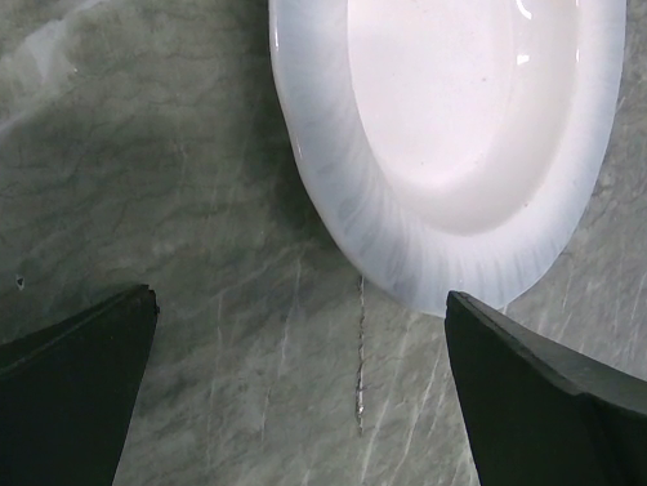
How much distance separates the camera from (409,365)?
245 millimetres

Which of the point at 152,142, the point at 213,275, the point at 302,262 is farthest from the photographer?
the point at 302,262

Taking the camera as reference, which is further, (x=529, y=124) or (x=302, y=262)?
(x=529, y=124)

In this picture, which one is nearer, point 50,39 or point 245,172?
point 50,39

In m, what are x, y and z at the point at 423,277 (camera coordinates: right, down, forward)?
(0.035, 0.012, 0.176)

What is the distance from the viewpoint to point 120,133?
0.466 ft

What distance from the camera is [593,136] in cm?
24.4

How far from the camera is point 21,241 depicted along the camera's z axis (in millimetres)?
131

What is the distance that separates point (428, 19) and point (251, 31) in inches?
3.08

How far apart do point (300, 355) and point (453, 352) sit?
75 millimetres

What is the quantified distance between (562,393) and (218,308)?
119 millimetres

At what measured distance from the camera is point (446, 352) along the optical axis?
263mm

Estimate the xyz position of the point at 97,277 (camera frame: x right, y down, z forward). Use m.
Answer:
(-0.065, 0.010, 0.145)

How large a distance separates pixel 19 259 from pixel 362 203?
9.6cm

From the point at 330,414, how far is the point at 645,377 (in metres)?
0.417

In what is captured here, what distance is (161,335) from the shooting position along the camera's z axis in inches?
6.31

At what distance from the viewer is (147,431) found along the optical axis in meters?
0.163

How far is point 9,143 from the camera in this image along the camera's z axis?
0.410 feet

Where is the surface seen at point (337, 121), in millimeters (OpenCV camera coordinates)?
(4, -34, 141)

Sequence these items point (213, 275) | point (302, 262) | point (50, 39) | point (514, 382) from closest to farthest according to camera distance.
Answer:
point (514, 382) → point (50, 39) → point (213, 275) → point (302, 262)

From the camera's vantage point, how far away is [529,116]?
0.238m

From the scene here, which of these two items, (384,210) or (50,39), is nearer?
(50,39)

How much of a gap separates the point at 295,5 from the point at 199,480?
158mm
